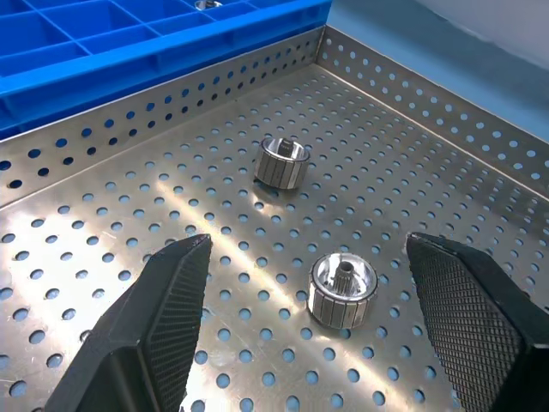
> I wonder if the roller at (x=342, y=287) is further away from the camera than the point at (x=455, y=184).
No.
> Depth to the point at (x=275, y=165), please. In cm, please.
25.0
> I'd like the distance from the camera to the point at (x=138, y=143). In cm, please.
27.1
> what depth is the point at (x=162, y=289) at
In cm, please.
6.9
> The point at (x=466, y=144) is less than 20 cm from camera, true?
No.
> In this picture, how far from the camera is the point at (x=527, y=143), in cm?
31.6
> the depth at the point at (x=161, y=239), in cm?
22.0
